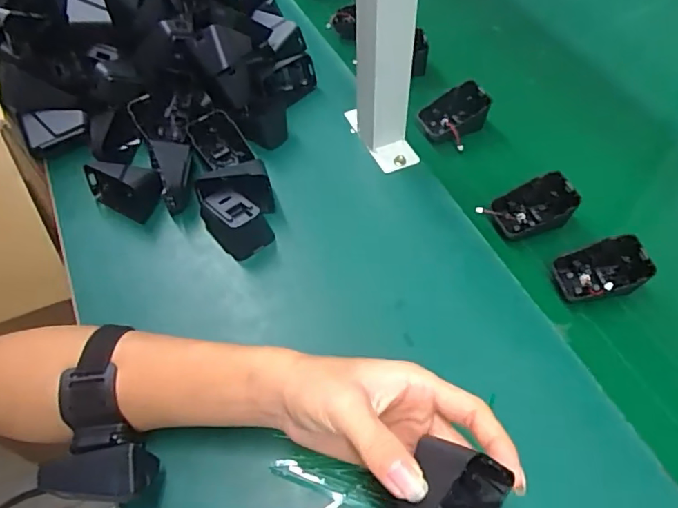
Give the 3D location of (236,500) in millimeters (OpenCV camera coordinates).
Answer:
(-70, 170, 370)

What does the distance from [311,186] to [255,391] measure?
25.6 centimetres

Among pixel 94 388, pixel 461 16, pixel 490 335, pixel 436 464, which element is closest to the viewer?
pixel 436 464

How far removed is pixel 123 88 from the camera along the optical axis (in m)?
0.530

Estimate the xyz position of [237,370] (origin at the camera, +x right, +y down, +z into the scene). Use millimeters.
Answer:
(-65, 75, 347)

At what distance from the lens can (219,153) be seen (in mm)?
546

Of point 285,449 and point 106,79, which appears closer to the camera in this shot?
point 285,449

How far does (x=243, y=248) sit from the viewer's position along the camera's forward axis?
0.488m

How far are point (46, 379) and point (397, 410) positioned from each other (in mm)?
244

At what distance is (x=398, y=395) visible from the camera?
31.7 cm

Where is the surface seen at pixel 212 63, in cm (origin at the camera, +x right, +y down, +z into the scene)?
(-12.5, -18.9, 53.3)

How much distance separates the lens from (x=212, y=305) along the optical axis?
0.462 meters

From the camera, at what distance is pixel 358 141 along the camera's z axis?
1.861 feet

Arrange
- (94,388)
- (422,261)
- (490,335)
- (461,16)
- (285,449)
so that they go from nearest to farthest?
(94,388)
(285,449)
(490,335)
(422,261)
(461,16)

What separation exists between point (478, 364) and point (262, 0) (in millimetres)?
499

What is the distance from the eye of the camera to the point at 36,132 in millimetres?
532

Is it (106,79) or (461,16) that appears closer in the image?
(106,79)

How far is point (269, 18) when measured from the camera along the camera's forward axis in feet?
2.011

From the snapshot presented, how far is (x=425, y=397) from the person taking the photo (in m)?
0.317

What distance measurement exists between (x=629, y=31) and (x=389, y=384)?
0.636 meters

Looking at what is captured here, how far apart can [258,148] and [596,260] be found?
33.9 centimetres

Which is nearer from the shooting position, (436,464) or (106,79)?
(436,464)
